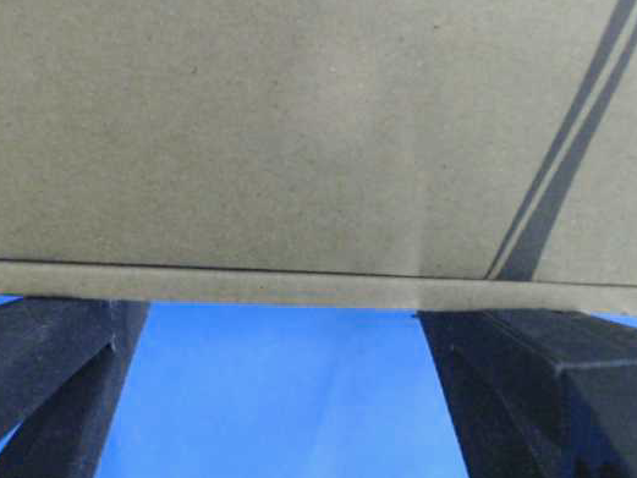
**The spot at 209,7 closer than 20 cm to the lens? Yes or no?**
yes

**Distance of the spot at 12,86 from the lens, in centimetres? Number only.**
10.6

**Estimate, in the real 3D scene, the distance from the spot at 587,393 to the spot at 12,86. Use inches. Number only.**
3.3

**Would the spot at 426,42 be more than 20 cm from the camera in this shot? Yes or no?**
no

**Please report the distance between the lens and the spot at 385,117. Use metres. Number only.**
0.110

